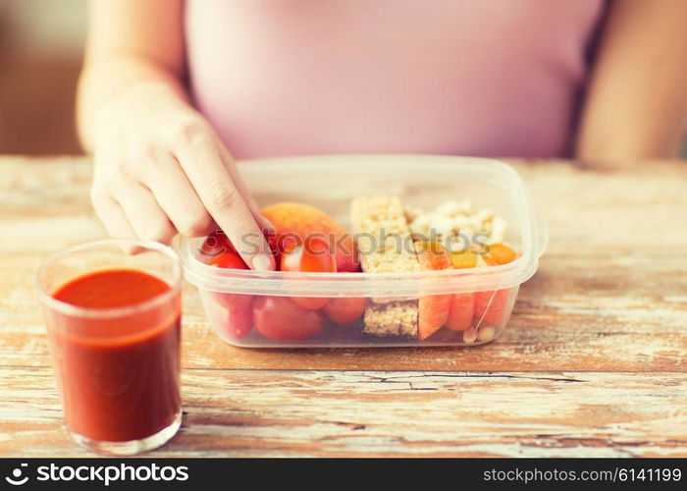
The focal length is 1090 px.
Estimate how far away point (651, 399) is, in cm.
55.0
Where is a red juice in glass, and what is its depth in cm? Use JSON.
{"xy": [117, 343], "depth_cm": 48.6}
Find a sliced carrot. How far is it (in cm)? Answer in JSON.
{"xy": [433, 301], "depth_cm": 56.7}
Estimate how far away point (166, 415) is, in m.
0.518
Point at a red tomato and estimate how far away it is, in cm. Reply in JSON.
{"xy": [308, 263], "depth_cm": 56.3}
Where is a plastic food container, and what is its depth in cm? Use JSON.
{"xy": [374, 288], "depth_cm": 56.1}
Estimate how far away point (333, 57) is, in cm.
75.8
